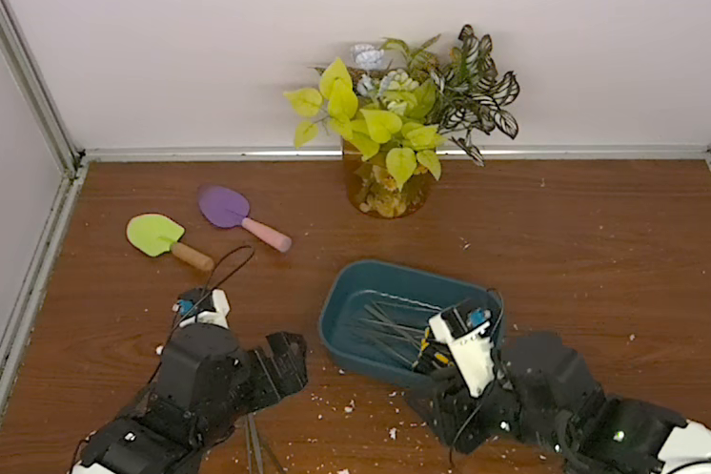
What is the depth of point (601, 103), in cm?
117.0
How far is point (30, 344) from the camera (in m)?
1.01
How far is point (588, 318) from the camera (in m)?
1.03
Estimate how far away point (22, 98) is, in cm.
113.2
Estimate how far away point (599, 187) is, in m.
1.21
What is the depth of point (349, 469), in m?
0.89
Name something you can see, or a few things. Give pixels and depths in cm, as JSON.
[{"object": "green toy shovel", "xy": [157, 237], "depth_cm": 112.6}, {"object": "purple toy shovel", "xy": [230, 211], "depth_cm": 116.8}, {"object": "amber vase with plants", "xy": [397, 104], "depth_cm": 103.8}]
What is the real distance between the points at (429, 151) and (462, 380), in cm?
36.5
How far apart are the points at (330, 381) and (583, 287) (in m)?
0.42
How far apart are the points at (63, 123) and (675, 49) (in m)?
1.04
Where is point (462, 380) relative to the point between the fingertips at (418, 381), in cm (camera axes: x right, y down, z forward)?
3.7, -2.3, -9.1
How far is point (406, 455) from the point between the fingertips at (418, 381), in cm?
15.3
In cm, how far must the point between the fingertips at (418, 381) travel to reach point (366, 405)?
17.1
